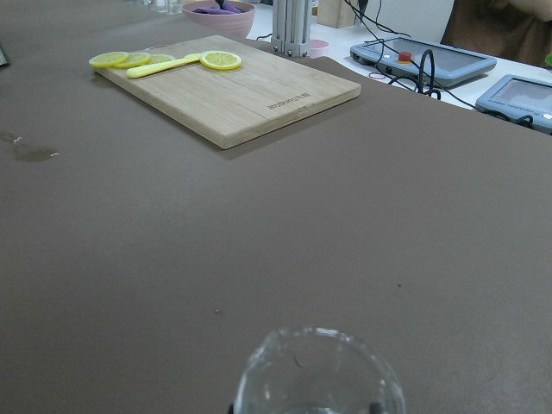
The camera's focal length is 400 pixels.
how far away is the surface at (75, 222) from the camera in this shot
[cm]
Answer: 32 cm.
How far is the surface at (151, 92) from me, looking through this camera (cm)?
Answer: 51 cm.
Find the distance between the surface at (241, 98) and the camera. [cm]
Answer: 50 cm.
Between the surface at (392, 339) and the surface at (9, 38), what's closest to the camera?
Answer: The surface at (392, 339).
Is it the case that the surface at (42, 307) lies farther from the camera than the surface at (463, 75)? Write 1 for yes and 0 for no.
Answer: 0
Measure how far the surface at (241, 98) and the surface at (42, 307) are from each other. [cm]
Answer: 33 cm.
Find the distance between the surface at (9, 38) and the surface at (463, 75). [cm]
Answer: 92 cm.
